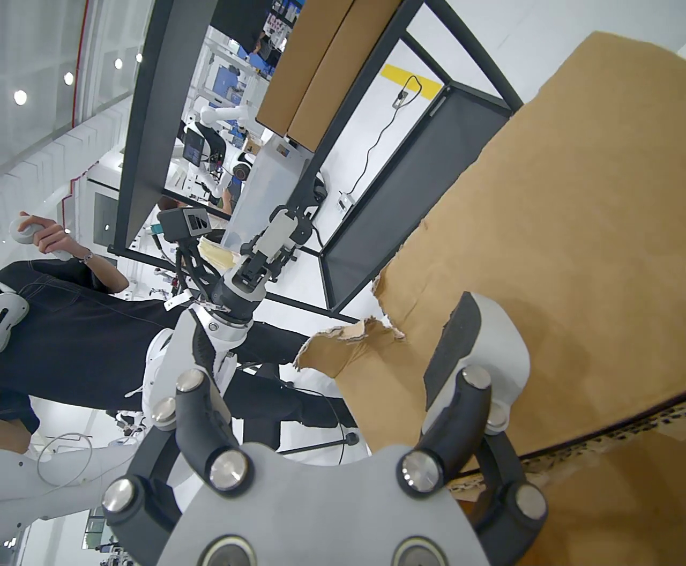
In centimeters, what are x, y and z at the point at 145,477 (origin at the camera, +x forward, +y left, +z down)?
(6.4, 5.0, 5.1)

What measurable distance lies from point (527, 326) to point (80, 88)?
550.3 centimetres

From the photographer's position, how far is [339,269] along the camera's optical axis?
35.84 inches

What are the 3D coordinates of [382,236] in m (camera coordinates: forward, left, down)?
(0.796, -0.137, -0.133)

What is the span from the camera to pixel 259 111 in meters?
0.472

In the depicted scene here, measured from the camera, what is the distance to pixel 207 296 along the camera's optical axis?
0.296 metres

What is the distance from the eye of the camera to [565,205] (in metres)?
0.094

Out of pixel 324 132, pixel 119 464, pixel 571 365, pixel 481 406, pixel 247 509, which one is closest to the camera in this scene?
pixel 247 509

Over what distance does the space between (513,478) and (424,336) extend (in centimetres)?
7.2

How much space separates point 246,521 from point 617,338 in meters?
0.125

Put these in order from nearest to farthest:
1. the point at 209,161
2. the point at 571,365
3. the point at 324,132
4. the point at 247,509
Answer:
1. the point at 247,509
2. the point at 571,365
3. the point at 324,132
4. the point at 209,161

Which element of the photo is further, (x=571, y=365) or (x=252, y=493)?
(x=571, y=365)

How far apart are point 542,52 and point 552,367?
1.390 meters

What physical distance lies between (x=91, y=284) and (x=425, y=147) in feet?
3.501

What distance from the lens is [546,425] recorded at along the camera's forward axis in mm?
100

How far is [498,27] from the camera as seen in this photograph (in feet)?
3.633

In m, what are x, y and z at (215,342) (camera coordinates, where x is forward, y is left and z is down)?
(0.305, 0.145, 0.072)

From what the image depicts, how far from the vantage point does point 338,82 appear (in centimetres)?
43.0

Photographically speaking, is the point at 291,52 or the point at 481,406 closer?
the point at 481,406

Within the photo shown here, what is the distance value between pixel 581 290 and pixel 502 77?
0.627m

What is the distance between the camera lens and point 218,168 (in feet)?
5.758

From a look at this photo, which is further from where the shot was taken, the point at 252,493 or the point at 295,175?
the point at 295,175

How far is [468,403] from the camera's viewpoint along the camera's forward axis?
7.2 centimetres
